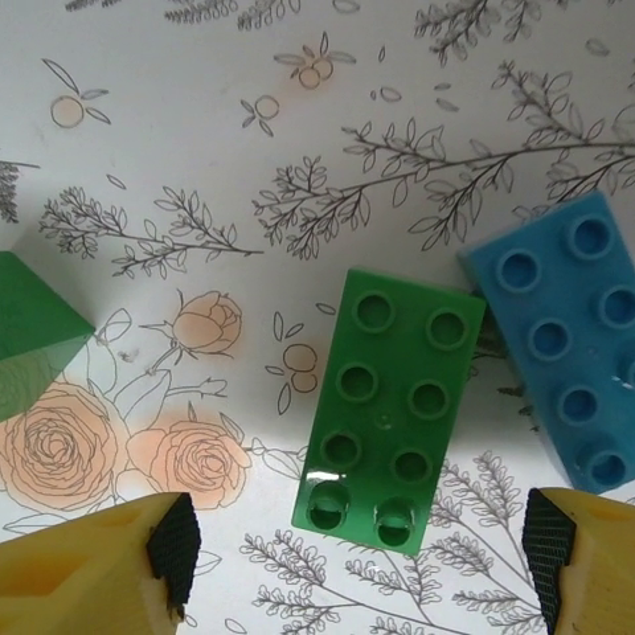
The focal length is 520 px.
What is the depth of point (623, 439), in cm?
11.6
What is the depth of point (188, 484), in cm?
14.4
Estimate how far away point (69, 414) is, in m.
0.143
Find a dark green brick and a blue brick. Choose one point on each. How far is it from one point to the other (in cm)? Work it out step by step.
Dark green brick: pixel (389, 405), depth ≈ 11.5 cm
Blue brick: pixel (584, 345), depth ≈ 11.3 cm
Gap in the image plane ≈ 4.4 cm
Depth gap = 11.5 - 11.3 = 0.2 cm
Total distance = √(gap in the image plane² + depth gap²) = √(4.4² + 0.2²) = 4.4 cm
